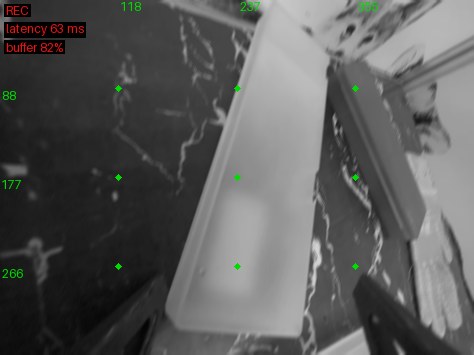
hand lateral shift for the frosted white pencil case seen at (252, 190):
left: 0.7 cm
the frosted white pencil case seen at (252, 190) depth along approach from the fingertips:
5.0 cm
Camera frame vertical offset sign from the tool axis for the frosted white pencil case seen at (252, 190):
up
